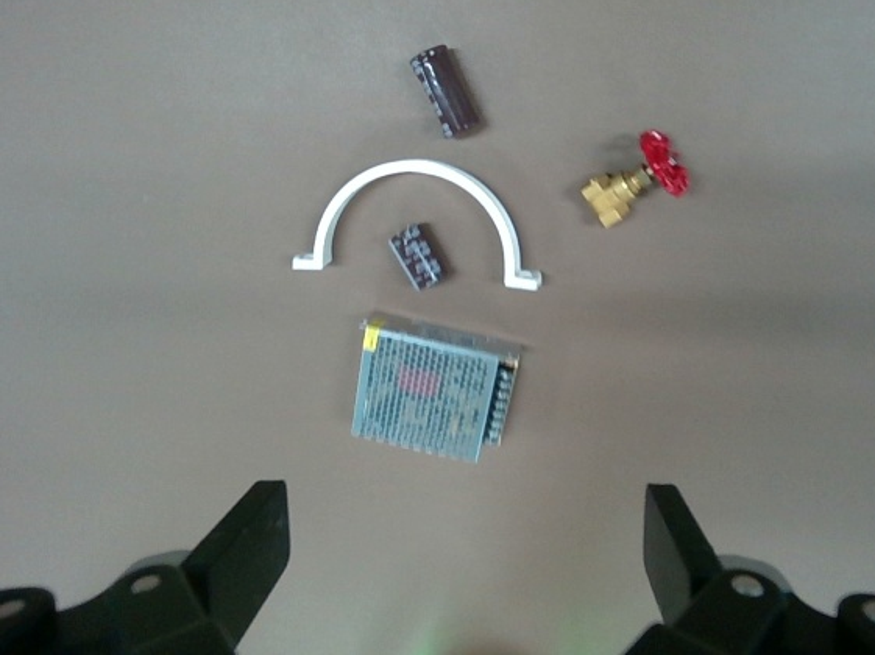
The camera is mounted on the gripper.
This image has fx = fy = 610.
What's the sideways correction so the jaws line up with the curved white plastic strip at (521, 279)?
2.3 centimeters right.
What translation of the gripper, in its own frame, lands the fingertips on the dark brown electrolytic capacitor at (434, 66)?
4.0 centimeters left / 19.6 centimeters up / 28.5 centimeters forward.
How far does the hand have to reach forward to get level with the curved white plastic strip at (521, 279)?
31.1 centimeters.
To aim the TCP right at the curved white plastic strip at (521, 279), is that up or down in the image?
Up.
